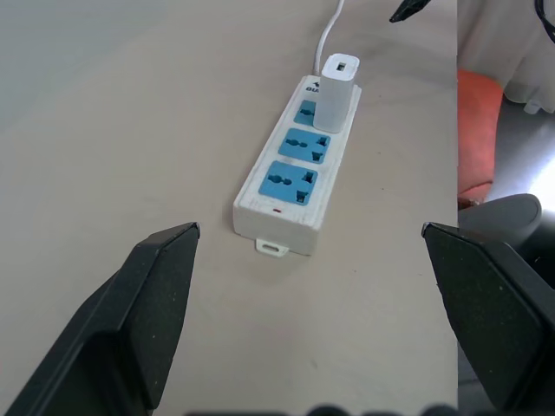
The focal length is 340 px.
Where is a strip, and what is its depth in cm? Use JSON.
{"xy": [299, 169], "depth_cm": 23.3}
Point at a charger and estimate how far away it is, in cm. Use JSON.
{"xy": [334, 93], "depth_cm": 23.9}
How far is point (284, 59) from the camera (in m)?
0.389
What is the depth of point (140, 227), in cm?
23.6
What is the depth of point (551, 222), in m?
0.372
